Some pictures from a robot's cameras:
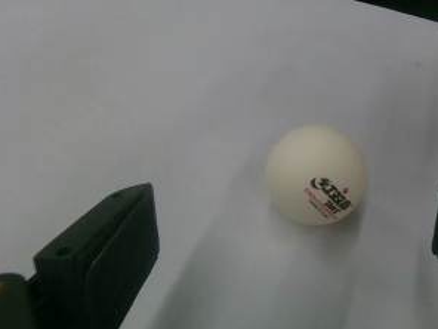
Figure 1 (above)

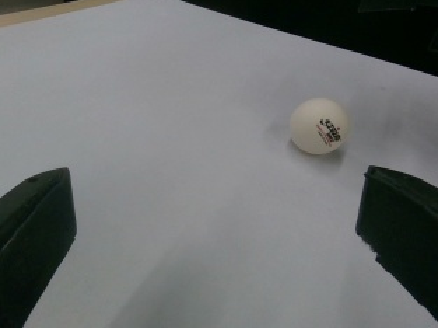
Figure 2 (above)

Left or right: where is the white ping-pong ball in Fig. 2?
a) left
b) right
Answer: b
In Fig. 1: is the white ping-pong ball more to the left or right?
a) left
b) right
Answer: b
